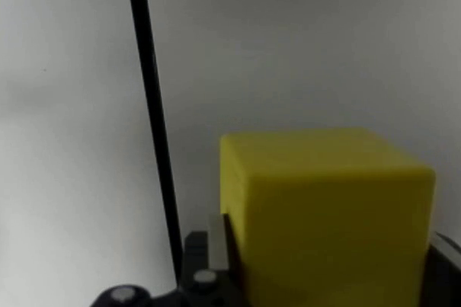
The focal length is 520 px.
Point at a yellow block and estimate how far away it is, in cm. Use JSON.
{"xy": [339, 263], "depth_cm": 14.2}
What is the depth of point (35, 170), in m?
0.26
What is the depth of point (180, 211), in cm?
27.4
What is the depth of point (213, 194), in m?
0.27
